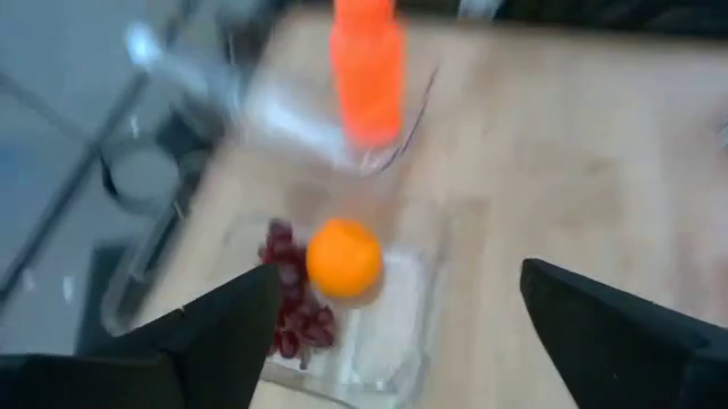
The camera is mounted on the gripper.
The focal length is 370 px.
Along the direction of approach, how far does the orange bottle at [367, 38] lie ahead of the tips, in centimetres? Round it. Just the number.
27
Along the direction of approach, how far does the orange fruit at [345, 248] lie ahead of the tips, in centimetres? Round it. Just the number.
21
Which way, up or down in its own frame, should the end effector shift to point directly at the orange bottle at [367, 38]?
up
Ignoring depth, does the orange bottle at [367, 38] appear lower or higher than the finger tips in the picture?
higher
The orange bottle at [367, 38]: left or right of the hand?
left
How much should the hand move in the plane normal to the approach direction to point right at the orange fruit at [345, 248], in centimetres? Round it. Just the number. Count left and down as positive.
3, 9
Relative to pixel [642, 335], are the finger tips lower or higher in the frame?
higher
